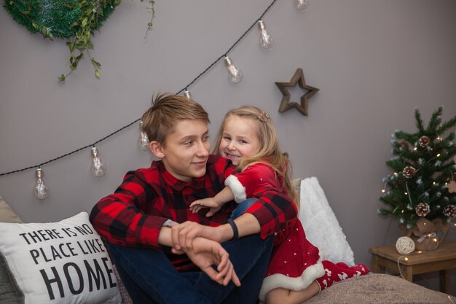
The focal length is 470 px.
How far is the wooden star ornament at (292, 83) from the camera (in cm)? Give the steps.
Edge pixels: (301, 68), (301, 114)
True size ≈ 26.4 cm
Apparent size = 114 − 68 = 46 px
Depth = focal length × true size / apparent size = 470 × 26.4 / 46 = 269.7 cm
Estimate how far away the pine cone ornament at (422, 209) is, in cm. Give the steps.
Edge pixels: (415, 209), (430, 209)
True size ≈ 8.3 cm
Apparent size = 430 − 415 = 15 px
Depth = focal length × true size / apparent size = 470 × 8.3 / 15 = 260.1 cm
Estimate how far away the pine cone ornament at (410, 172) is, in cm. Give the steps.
Edge pixels: (402, 171), (416, 171)
True size ≈ 8.0 cm
Apparent size = 416 − 402 = 14 px
Depth = focal length × true size / apparent size = 470 × 8.0 / 14 = 268.6 cm
